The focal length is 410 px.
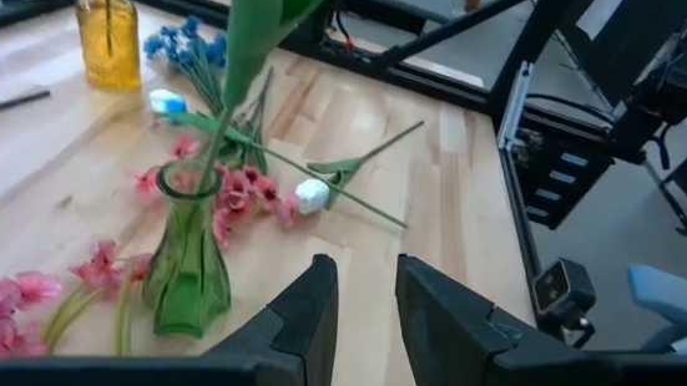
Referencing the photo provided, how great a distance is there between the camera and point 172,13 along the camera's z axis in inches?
28.60

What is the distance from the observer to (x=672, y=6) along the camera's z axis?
308.2 centimetres

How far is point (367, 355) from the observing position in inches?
12.33

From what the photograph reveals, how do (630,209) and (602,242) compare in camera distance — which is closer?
(602,242)

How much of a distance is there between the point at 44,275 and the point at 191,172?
16.1 centimetres

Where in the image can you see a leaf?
[257, 30]

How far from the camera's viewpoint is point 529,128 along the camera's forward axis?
0.735 meters

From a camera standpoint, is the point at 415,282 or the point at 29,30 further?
the point at 29,30

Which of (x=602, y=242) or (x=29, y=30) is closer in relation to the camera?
(x=29, y=30)

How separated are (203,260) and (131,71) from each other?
1.169 ft

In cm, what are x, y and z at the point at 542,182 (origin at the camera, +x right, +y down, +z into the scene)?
(37.7, -2.0, 77.2)

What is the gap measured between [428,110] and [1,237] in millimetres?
585

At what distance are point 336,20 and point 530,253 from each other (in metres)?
0.567

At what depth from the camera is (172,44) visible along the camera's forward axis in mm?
572

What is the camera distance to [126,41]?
1.564ft

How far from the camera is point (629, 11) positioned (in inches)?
139.35

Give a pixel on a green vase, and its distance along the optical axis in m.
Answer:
[186,267], 0.263 m

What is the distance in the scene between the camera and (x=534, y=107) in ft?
2.457

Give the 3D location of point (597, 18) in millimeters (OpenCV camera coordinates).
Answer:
(2428, -1673, 3922)
